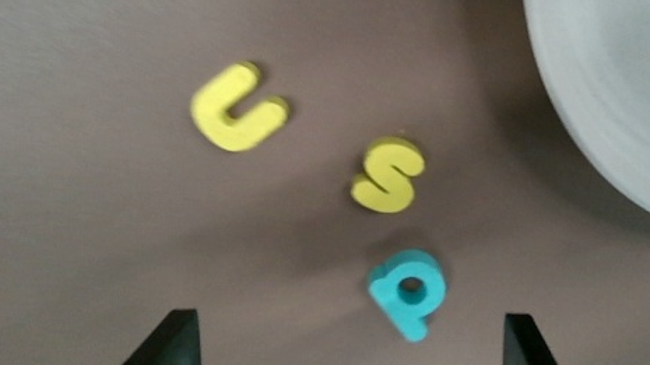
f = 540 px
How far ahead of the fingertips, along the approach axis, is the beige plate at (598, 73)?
1.8 centimeters
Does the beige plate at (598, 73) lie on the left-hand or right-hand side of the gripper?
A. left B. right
B.
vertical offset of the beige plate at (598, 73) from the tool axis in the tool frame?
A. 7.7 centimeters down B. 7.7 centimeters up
B.
